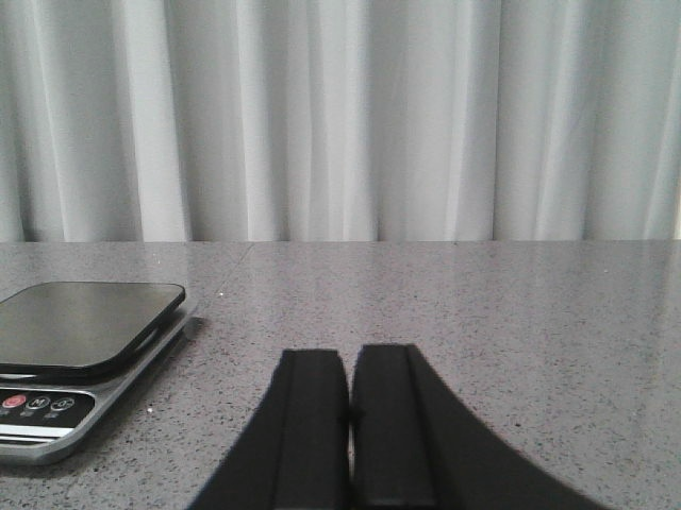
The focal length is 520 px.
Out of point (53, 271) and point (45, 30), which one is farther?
point (45, 30)

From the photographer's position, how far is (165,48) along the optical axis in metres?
0.682

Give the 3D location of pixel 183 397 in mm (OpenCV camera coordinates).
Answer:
(-103, 104, 353)

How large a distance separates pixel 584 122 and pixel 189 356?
0.566m

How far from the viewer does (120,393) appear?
1.058 ft

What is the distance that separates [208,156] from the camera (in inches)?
29.64

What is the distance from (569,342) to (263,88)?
489 mm

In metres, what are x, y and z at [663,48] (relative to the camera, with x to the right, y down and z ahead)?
(0.406, -0.242, 0.657)

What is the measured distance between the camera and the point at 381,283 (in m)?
0.557

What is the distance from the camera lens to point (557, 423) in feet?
1.063

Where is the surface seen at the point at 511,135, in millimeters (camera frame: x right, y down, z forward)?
(232, -143, 702)

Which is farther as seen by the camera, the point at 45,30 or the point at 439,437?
the point at 45,30

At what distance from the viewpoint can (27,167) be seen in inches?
30.09

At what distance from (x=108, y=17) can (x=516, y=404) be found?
689 millimetres

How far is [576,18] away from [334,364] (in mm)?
674

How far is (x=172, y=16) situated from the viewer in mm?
682

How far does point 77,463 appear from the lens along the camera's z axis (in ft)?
0.961

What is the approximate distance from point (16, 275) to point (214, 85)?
343mm

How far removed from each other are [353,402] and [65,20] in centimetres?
75.6

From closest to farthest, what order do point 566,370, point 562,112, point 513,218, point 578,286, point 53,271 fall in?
point 566,370, point 578,286, point 53,271, point 562,112, point 513,218

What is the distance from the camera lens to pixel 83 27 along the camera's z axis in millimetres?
697

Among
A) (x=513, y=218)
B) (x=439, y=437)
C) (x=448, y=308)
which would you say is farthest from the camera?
(x=513, y=218)

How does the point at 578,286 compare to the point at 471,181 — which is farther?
the point at 471,181
